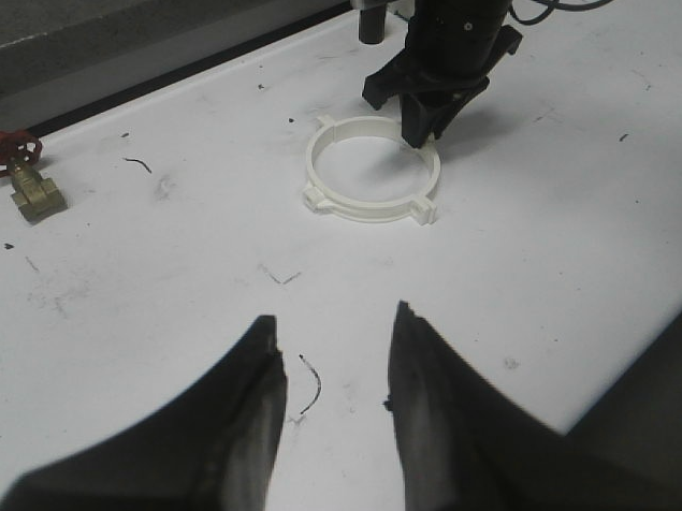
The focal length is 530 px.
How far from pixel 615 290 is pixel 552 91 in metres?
0.25

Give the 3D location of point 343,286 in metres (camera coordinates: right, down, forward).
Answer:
(0.002, 0.024, 0.411)

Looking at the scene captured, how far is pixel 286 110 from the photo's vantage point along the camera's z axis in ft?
1.75

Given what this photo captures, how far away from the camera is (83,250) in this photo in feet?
1.39

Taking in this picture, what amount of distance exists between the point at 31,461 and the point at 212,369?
30.8 cm

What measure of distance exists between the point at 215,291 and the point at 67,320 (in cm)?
10.5

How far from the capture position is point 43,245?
42.5cm

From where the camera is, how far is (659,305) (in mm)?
405

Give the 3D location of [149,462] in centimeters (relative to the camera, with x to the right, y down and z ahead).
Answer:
(-2.3, 2.5, 6.5)

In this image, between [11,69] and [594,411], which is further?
[11,69]

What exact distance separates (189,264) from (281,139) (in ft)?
0.54

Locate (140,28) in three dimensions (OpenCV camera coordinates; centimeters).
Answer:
(-18.8, -21.2, 48.8)

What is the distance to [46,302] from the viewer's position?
39.5 cm

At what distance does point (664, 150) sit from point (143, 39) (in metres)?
0.51

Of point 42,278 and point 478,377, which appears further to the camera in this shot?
point 42,278

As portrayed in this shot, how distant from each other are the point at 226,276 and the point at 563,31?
0.51 metres

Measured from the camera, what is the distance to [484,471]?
7.0 centimetres

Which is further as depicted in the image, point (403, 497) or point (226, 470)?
point (403, 497)

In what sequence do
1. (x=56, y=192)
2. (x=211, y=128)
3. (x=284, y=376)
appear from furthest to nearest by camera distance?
(x=211, y=128) → (x=56, y=192) → (x=284, y=376)

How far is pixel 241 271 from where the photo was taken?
16.37 inches

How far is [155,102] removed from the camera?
1.751 ft

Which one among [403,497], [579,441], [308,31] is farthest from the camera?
[308,31]

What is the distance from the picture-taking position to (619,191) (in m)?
0.48
